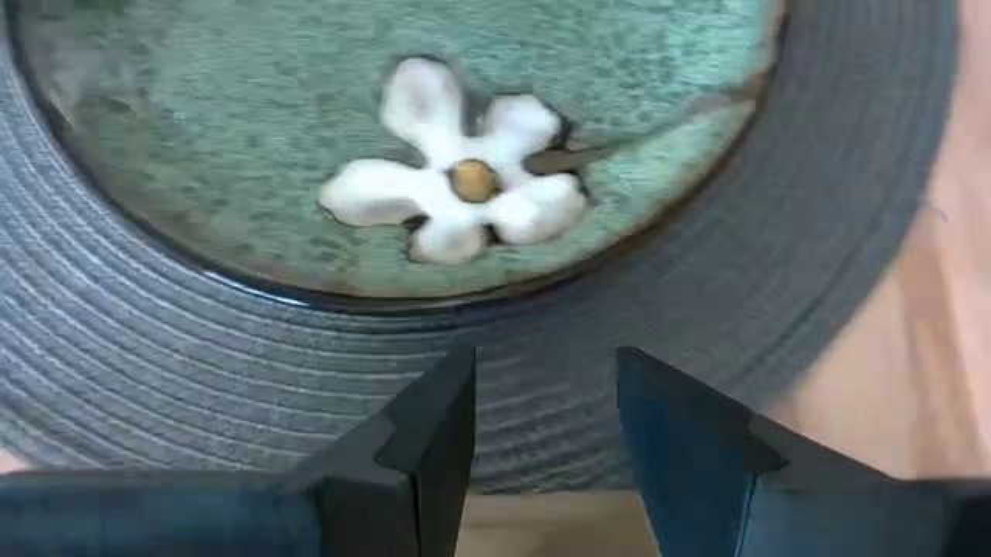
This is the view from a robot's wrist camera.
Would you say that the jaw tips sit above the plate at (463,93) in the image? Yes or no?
No
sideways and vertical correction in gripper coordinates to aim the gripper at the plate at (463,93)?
22 millimetres left, 58 millimetres up
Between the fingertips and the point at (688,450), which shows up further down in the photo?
The point at (688,450)
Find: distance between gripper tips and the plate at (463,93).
94 millimetres
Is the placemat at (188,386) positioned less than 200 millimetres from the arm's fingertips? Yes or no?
Yes
